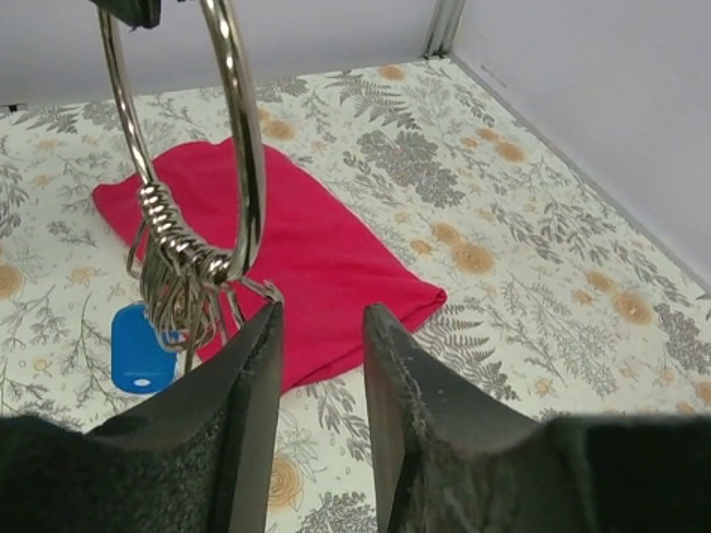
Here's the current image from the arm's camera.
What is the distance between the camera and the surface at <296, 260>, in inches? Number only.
21.7
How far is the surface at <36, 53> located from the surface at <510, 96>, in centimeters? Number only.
64.4
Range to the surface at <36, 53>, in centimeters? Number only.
67.7
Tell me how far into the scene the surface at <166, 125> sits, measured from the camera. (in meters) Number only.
0.671
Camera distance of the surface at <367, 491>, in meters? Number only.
0.436
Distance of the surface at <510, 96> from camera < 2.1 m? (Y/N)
Y.
